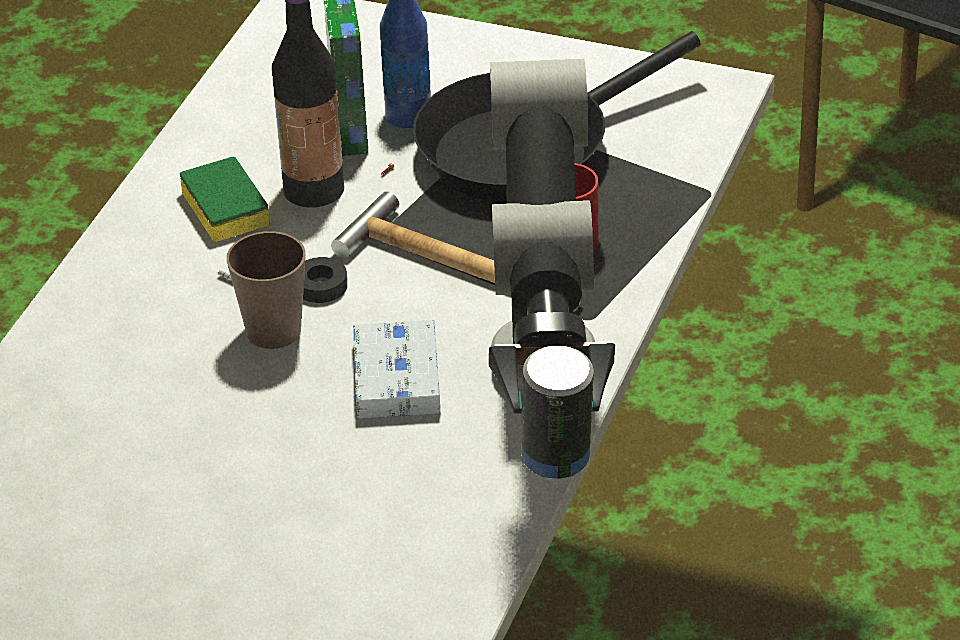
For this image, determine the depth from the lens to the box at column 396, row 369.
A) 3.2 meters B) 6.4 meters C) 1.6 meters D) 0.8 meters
A
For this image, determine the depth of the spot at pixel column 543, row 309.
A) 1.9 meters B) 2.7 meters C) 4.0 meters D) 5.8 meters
B
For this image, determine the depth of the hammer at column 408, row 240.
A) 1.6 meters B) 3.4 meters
B
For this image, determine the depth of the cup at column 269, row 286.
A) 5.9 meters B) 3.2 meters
B
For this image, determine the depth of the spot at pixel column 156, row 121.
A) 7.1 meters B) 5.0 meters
B
